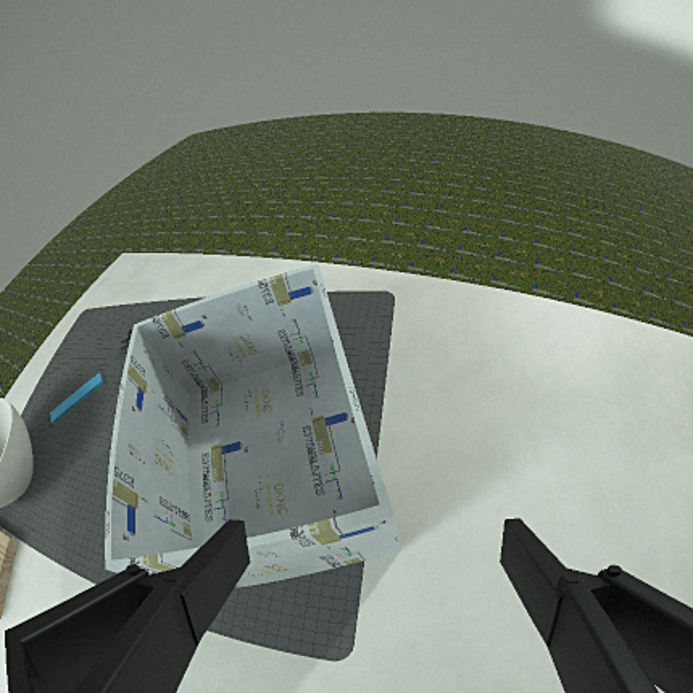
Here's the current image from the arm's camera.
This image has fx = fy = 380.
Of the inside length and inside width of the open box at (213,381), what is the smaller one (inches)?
6.3

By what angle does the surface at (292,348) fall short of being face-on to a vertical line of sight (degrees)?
90

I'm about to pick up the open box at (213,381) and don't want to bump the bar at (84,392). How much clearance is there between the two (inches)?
5.8

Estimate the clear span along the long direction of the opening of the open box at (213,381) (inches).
7.7

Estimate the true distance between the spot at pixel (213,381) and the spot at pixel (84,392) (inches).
8.2

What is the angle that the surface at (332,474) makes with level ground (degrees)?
0

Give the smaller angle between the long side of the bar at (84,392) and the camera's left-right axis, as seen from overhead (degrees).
37

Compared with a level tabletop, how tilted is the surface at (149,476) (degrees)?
90

